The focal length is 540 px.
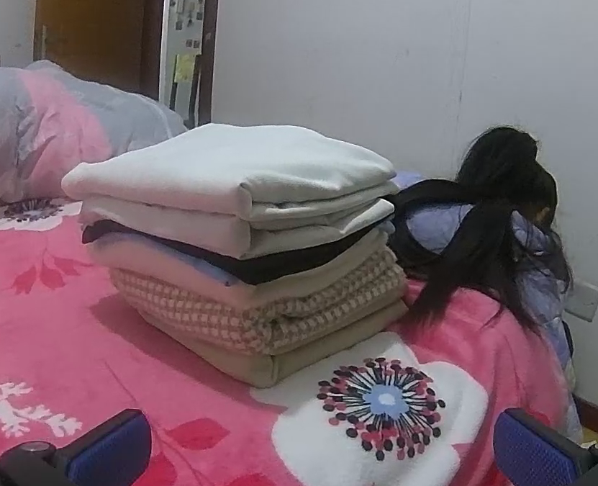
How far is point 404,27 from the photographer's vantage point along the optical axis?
1449 mm

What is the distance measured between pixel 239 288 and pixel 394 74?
1.243 meters

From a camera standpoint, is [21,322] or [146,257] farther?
[21,322]

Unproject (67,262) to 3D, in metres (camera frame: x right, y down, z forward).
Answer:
(-0.353, 0.025, 0.766)

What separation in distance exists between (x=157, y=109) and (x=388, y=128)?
0.687 meters

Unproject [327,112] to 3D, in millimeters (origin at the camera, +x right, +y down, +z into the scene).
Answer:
(90, -430, 1739)

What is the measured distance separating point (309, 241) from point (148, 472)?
0.230 meters

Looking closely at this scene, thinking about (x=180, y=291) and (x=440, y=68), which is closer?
(x=180, y=291)

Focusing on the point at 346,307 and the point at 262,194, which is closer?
the point at 262,194

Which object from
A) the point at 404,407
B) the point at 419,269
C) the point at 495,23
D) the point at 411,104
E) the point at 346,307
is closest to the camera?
the point at 404,407

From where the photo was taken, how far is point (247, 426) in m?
0.425

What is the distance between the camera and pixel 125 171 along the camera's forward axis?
19.68 inches

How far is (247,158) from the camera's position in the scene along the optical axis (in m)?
0.465

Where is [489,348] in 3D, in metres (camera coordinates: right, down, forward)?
(0.209, 0.114, 0.556)

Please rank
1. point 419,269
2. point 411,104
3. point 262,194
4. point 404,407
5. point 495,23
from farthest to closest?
point 411,104, point 495,23, point 419,269, point 404,407, point 262,194

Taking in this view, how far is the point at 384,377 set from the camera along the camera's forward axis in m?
0.506

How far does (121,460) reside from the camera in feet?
0.372

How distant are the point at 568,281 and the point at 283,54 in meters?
1.418

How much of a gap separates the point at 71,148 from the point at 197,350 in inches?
27.20

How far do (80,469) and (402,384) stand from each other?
0.441 meters

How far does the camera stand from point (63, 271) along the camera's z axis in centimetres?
74.0

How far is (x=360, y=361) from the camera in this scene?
21.15 inches

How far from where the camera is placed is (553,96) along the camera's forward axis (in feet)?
3.801
